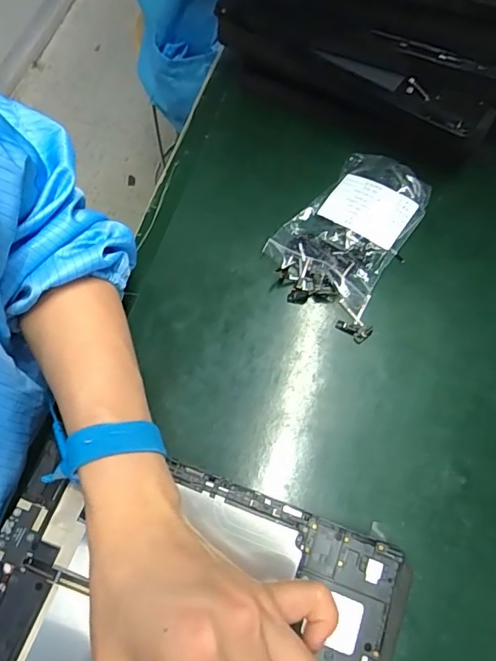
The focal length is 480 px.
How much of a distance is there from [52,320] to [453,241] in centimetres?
32.7

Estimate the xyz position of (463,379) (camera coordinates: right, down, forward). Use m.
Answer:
(0.166, 0.038, 0.367)

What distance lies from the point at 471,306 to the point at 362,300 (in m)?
0.093

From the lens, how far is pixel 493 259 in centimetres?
40.7

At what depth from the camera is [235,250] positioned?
41.1cm

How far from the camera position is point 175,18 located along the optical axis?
74.2 centimetres

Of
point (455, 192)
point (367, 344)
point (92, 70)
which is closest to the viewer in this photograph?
point (367, 344)

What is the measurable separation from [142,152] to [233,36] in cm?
107.5

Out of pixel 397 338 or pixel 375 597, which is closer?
pixel 375 597

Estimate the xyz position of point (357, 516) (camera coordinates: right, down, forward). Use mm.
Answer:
(76, 129, 329)

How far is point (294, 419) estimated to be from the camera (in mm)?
356

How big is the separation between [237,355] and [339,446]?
0.339 feet

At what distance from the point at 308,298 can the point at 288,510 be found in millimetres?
167

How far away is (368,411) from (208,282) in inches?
6.46

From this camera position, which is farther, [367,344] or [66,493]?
[367,344]

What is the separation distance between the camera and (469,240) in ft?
1.346

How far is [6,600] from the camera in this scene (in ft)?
0.944

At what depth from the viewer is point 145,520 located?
0.231m

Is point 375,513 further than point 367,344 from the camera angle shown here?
No

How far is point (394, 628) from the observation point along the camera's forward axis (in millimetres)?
286

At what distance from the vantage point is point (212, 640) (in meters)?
0.177

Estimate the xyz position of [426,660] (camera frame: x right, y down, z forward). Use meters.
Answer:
(0.112, 0.208, 0.299)

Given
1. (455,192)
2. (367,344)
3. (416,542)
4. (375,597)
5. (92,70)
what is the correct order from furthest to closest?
(92,70) → (455,192) → (367,344) → (416,542) → (375,597)
